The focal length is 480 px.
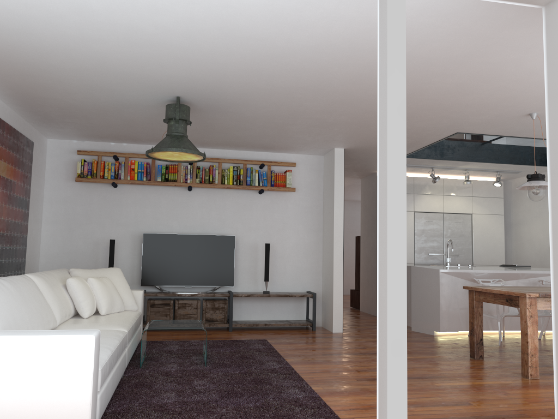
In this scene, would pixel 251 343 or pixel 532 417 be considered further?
pixel 251 343

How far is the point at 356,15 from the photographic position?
2993 mm

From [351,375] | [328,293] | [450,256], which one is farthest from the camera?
[450,256]

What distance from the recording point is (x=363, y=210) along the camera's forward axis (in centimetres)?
915

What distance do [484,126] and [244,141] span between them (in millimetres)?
2927

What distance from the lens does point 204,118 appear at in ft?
17.5

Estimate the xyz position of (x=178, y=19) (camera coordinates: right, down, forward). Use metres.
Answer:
(-0.64, -1.21, 3.10)

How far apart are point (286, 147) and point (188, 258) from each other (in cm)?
203

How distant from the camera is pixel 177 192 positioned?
22.2ft

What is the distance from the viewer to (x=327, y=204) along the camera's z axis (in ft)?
22.8

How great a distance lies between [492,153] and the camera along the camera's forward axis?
7.49 metres

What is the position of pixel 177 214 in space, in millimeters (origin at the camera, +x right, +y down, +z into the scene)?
(-1410, 72, 6741)

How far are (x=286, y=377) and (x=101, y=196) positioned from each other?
154 inches

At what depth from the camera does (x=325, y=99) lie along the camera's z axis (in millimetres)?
4603

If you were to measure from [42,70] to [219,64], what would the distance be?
1509 mm

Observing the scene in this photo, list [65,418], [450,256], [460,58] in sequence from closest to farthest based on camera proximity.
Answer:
[65,418]
[460,58]
[450,256]

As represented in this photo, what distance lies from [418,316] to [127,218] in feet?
13.9

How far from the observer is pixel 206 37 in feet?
11.0

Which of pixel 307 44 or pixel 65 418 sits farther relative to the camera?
pixel 307 44

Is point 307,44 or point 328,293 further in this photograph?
point 328,293

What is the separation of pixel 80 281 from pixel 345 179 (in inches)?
237

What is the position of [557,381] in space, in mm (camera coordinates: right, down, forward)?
(1262, 780, 2193)

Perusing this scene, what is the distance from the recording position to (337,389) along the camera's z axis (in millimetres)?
3726
